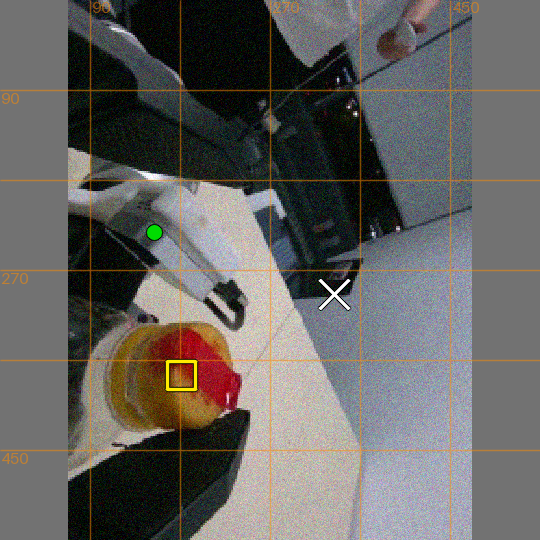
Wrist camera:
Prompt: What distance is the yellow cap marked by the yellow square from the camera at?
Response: 3.2 inches

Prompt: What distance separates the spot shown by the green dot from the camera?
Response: 4.5 inches

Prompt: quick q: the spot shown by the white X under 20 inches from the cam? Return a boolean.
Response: false

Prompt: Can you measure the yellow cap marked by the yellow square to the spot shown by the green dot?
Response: 2.1 inches

